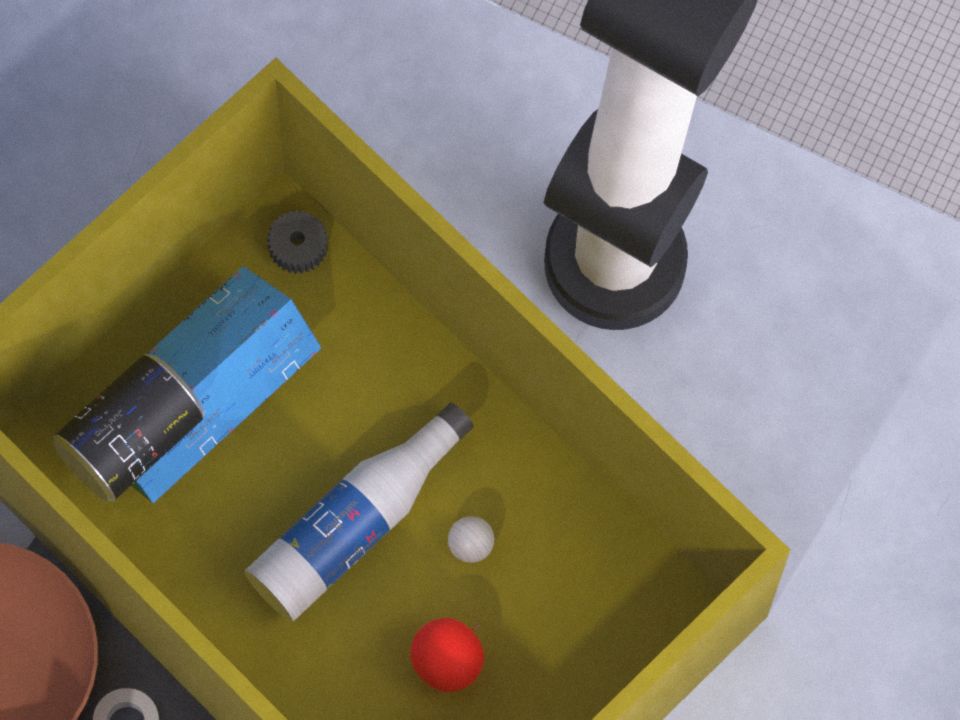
> What distance separates the can at (128,427) from the camera? Answer in a sentence.
I'd say 3.16 m.
> What's the depth of the surface at (207,334) in this frame? Tell me briefly.
About 3.28 m.
> distance the can at (128,427) and the ball at (471,539)
Tell me briefly.
Best guess: 0.32 m.
> Length of the straight line joining the box at (229,365) and the surface at (483,572)? Tell me briefly.
Around 0.28 m.
> Depth estimate for the ball at (471,539), please. Tell me briefly.
Approximately 3.27 m.
